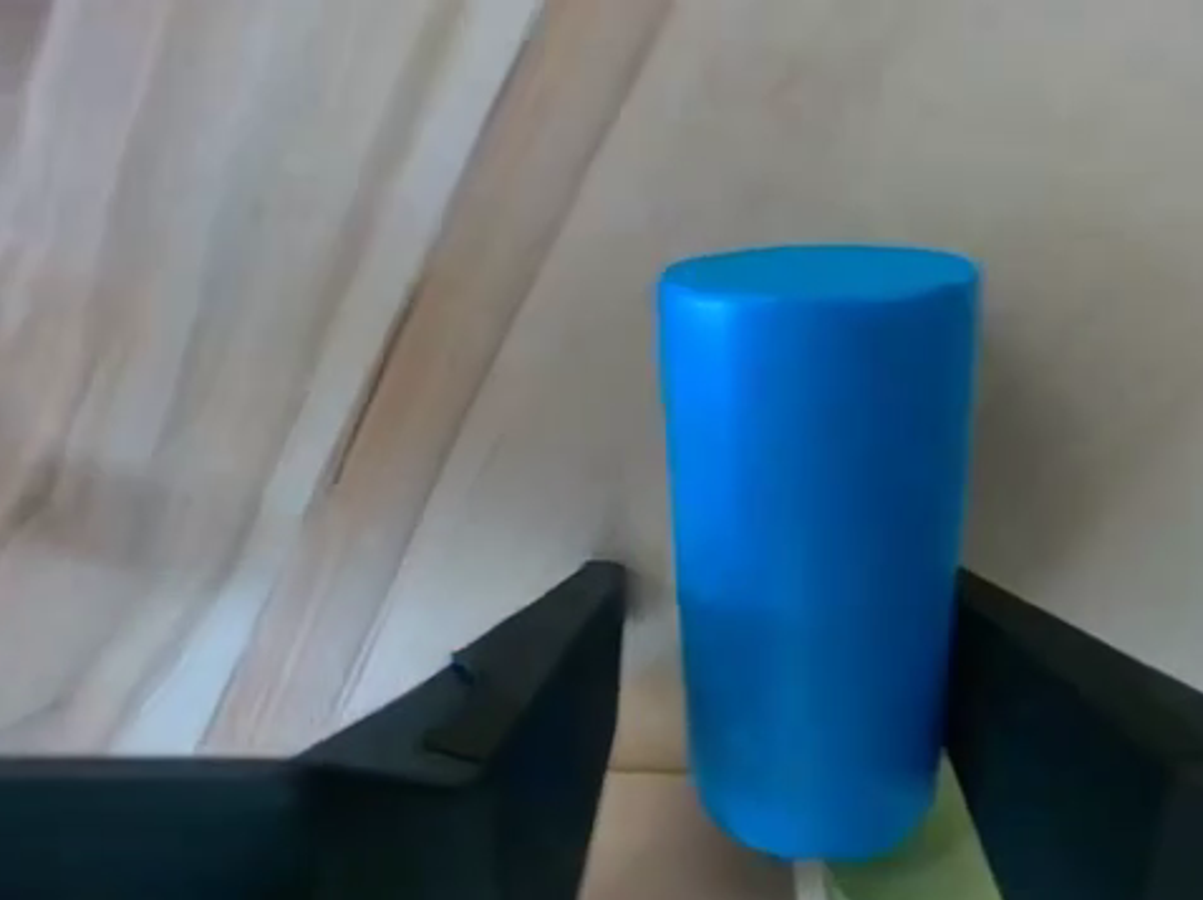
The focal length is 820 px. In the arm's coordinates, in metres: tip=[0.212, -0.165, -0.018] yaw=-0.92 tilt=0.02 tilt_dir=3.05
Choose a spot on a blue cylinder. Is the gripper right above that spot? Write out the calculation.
Blue cylinder: at (820, 545)
Spot straight below the gripper: (788, 603)
Gap right in the picture ~ 0.001 m
Gap up in the picture ~ 0.022 m
Picture right, in the arm's axes = (cos(yaw), sin(yaw)) = (cos(-0.92), sin(-0.92)) = (0.606, -0.796)
Picture up, in the arm's axes = (-sin(yaw), cos(yaw)) = (0.796, 0.606)
Move = gap right * picture right + gap up * picture up = 0.001 * (0.606, -0.796) + 0.022 * (0.796, 0.606) = (0.018, 0.013) m
Target = tip + move = (0.212, -0.165) + (0.018, 0.013) = (0.230, -0.152) m
Length of the move = sqrt(0.018**2 + 0.013**2) = 0.022 m
Lined up (within 0.02 m)? 0.022 >= 0.02, so no
